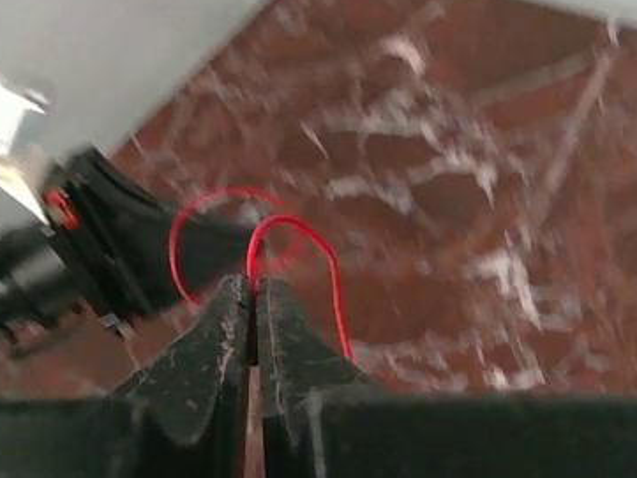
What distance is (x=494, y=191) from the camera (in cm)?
62.8

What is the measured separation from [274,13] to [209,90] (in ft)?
0.455

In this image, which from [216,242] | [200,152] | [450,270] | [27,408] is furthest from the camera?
[200,152]

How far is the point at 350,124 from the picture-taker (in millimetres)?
723

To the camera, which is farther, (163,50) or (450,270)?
(163,50)

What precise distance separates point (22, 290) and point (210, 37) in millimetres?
598

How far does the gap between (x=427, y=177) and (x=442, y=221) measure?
53 millimetres

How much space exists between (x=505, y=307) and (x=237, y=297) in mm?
472

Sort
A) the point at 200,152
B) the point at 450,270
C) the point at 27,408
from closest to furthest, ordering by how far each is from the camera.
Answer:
the point at 27,408 → the point at 450,270 → the point at 200,152

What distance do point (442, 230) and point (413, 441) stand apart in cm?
59.9

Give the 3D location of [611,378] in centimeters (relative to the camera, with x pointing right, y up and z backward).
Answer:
(20.8, -9.9, -51.5)

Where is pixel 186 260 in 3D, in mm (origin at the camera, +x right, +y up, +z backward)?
(-80, -13, -412)

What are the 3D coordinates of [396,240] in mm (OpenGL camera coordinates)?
(68, -1, -632)

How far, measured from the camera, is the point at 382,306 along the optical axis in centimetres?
60.0

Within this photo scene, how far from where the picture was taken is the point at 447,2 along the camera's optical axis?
77.6 cm

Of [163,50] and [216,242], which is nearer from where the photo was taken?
[216,242]

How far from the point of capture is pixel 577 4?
716 mm

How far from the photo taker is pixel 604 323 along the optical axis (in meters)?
0.538

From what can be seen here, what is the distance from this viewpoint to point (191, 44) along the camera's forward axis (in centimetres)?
89.2

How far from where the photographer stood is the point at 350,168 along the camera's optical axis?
692 mm

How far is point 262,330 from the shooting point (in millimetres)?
110

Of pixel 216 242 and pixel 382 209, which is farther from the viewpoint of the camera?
pixel 382 209

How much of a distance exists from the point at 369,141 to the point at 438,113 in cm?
7.3
